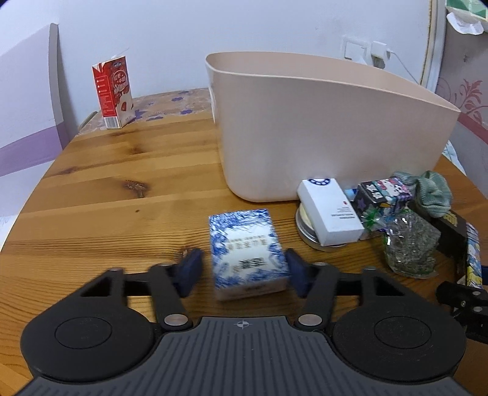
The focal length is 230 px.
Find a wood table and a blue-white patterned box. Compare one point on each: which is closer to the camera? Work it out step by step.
Wood table: pixel (122, 195), depth: about 22.1 cm
Blue-white patterned box: pixel (248, 249), depth: about 13.9 cm
Compare the depths: 13.9 < 22.1
Closer: blue-white patterned box
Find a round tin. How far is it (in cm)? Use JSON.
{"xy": [308, 236], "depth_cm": 16.7}
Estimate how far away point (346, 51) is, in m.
0.501
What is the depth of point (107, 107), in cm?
32.6
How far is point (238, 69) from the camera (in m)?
0.279
